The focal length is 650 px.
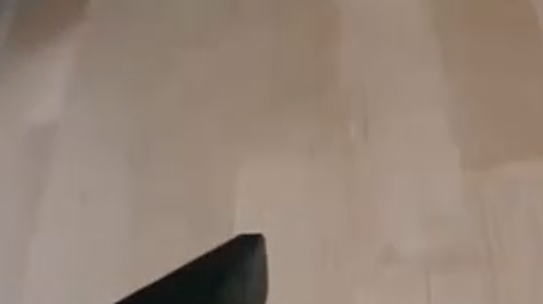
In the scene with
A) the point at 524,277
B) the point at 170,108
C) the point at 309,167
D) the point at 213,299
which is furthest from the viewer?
the point at 170,108

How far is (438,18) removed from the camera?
29.5cm

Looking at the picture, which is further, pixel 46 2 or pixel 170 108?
pixel 46 2

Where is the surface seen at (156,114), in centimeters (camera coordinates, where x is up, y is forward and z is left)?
(1.8, 31.6, 5.2)

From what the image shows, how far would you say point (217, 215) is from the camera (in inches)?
10.66

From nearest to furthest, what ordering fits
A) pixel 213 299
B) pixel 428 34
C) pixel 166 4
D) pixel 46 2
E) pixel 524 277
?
pixel 213 299
pixel 524 277
pixel 428 34
pixel 166 4
pixel 46 2

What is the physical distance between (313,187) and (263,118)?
0.047 m

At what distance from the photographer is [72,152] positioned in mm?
320

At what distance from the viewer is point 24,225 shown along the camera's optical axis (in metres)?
0.302

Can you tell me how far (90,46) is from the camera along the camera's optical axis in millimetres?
362

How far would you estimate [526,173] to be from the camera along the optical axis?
9.21 inches

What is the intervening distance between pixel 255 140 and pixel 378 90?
0.191 feet

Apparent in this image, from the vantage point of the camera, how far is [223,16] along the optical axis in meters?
0.342

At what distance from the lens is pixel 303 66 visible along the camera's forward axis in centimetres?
30.4

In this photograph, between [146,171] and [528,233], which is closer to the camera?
[528,233]

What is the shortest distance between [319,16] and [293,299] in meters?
0.147

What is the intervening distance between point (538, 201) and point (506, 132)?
35 millimetres

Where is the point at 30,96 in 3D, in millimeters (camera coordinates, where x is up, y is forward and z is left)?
(28, 353, 120)

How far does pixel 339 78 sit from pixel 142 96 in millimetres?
98

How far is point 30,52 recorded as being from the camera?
37.4 centimetres

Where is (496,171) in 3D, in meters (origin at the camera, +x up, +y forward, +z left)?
(-0.008, 0.239, -0.087)

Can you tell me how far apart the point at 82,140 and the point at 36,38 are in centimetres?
9.0

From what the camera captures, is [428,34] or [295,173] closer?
[295,173]
